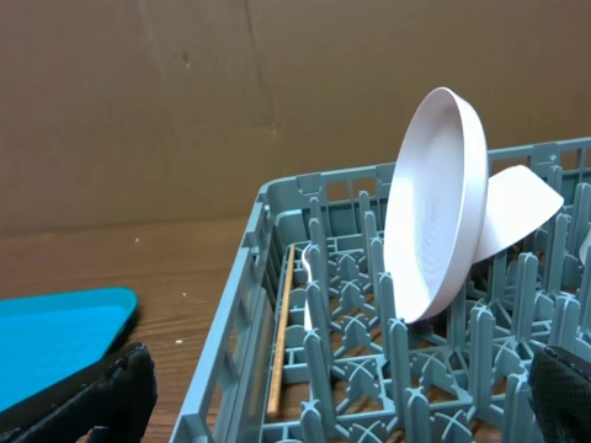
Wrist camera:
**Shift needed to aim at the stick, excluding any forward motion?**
Left: 4.7 cm; down: 15.6 cm

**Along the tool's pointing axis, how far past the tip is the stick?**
12.1 cm

